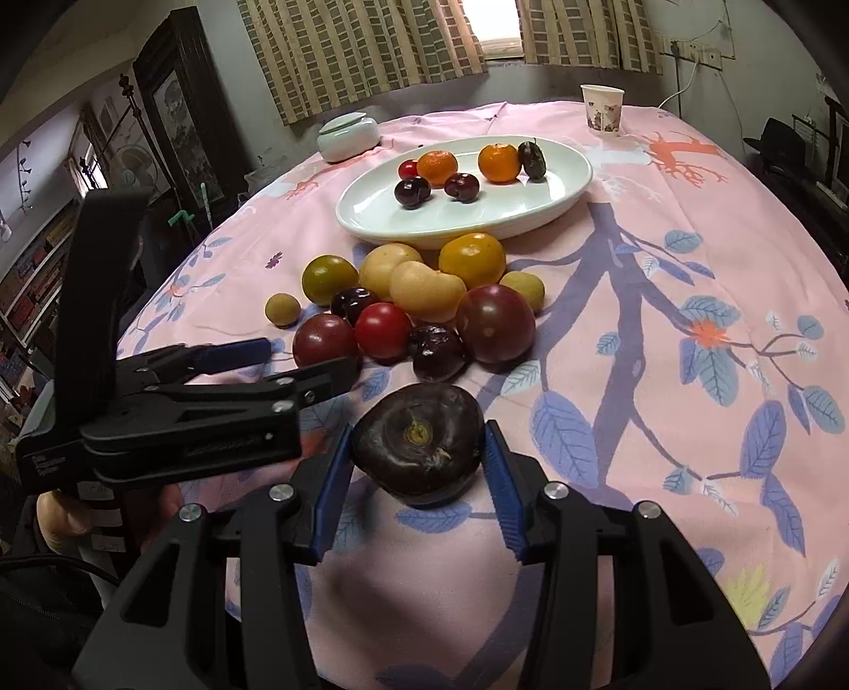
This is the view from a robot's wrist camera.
An arrow in the image starts at the paper cup and ends at the red cherry tomato near (381, 331). Ignoring vertical movement, which way does it point, right or left? -> left
With pixel columns counted from the left edge, is the centre column minus the paper cup's column positive or negative? -> negative
For the red cherry tomato near (381, 331) and the large dark purple fruit near (419, 441) to be equally far from the camera by moving only the red cherry tomato near (381, 331), should the red cherry tomato near (381, 331) go toward the camera or away from the camera? -> toward the camera
